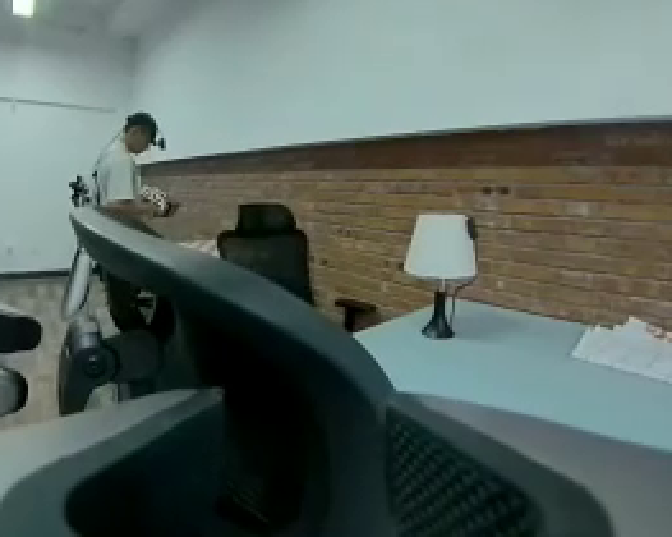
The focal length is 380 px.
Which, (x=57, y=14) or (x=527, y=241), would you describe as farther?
(x=57, y=14)

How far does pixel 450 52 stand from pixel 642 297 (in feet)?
3.332

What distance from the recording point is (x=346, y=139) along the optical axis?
161.4 centimetres

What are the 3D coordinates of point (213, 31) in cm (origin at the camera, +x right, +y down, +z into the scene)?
(-87.9, -167.3, 232.8)

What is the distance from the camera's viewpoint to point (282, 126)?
190.0 cm

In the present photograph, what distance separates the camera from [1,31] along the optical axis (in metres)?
2.644

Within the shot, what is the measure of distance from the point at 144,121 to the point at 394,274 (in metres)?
1.390

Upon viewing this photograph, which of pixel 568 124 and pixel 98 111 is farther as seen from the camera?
pixel 98 111

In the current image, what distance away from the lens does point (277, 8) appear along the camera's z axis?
71.05 inches

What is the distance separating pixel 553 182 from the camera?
1147 millimetres

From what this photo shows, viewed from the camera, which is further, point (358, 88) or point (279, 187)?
point (279, 187)

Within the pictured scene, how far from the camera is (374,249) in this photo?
171.9 cm

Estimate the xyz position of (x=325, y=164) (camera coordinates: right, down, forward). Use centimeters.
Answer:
(-4.9, -51.6, 187.1)

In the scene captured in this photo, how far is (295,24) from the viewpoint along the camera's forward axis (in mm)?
1728

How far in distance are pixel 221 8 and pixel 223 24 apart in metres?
0.145

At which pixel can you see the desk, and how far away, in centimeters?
(622,402), 67.8 centimeters

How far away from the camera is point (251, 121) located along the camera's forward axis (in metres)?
2.094

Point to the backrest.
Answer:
(267, 392)

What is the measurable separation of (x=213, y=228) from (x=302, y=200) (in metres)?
1.054
